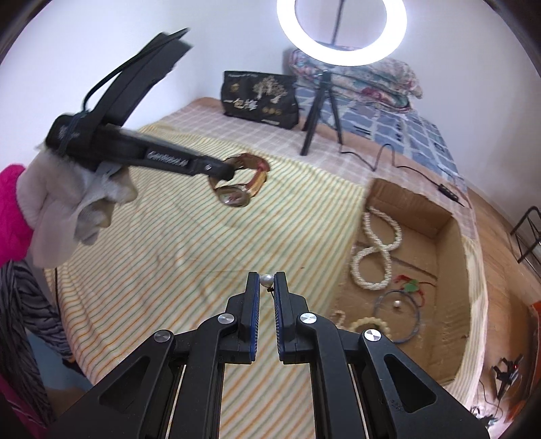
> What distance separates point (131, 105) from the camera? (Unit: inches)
Roughly 4 inches from the viewpoint.
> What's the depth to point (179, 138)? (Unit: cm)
It's 45 centimetres away.
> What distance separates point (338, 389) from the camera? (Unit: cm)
4 centimetres.
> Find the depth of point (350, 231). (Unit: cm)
Its depth is about 28 centimetres.
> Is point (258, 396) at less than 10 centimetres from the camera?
no
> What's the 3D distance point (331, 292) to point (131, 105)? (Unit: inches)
Roughly 10 inches.
